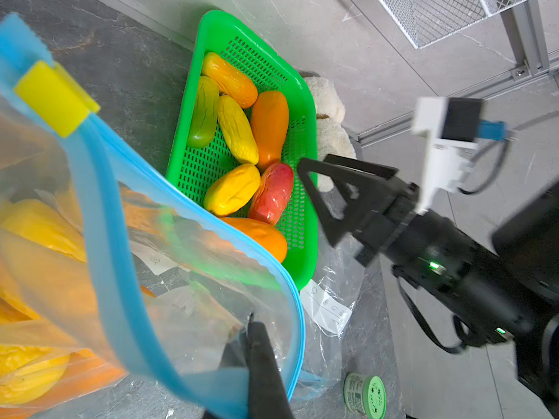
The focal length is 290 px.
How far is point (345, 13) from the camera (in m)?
0.506
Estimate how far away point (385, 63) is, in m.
0.631
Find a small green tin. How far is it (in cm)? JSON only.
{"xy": [365, 398], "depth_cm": 52.9}
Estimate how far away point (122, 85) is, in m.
0.405
